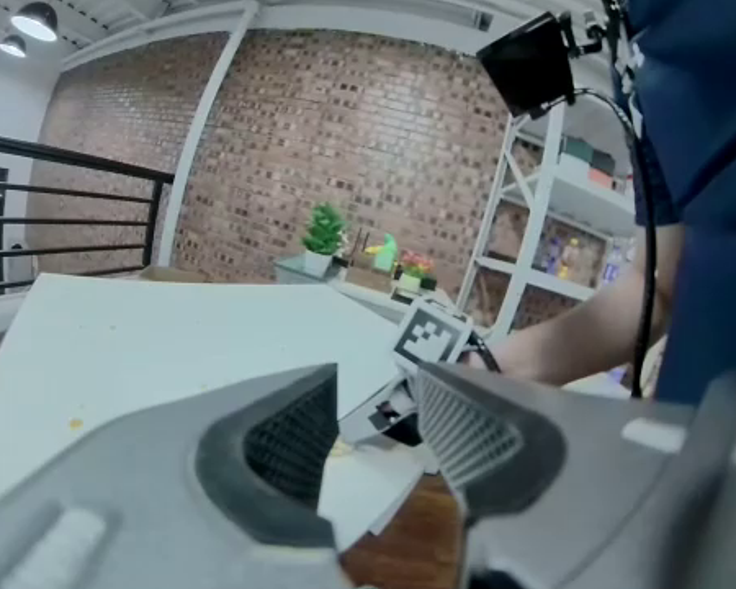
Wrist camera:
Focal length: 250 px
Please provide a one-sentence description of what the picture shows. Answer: A gripper's two jaws are seen from close up beside a white table, with a person in dark blue clothing to the right and a brick wall, plants and shelves in the background.
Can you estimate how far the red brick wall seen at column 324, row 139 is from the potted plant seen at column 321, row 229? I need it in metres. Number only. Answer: 0.91
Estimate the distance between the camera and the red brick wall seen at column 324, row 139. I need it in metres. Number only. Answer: 1.36
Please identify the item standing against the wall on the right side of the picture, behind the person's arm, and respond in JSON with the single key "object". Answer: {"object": "shelving unit"}
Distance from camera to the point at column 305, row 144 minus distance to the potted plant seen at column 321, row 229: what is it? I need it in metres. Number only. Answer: 0.52
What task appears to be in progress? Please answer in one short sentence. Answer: A person appears to be working at a table with hand-held gripper equipment, though the exact task is unclear.
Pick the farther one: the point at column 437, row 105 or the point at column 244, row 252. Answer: point at column 244, row 252
